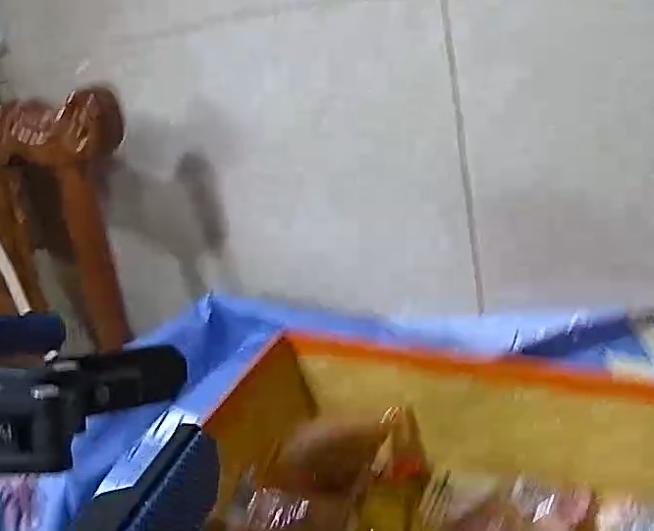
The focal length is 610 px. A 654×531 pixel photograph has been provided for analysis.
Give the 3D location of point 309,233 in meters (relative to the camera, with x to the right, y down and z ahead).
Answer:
(-0.017, -0.031, 0.583)

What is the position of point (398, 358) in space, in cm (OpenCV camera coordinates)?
(4.6, 6.1, 39.4)

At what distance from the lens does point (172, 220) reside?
2.254 ft

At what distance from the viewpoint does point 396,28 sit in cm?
43.1

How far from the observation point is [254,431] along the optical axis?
1.336 ft

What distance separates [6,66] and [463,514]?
78.8 cm

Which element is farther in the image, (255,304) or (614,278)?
(255,304)

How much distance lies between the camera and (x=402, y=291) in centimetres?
56.1

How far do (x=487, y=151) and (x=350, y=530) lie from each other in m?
0.290

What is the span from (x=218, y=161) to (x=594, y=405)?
1.394 feet

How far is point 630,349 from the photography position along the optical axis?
1.509 feet

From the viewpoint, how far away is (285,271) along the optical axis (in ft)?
2.063

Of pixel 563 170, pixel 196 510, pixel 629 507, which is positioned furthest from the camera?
pixel 563 170

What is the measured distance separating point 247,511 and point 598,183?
0.334 metres

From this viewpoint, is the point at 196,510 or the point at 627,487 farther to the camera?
the point at 627,487

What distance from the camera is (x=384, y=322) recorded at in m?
0.578

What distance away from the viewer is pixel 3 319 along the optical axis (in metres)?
0.243

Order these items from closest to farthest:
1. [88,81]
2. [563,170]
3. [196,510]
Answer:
[196,510]
[563,170]
[88,81]

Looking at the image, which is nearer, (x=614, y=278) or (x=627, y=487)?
(x=627, y=487)

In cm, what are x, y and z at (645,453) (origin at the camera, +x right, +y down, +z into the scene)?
(19.6, 12.2, 33.0)

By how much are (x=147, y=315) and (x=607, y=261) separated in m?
0.609

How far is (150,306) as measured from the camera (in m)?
0.804

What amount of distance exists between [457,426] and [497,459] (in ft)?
0.127
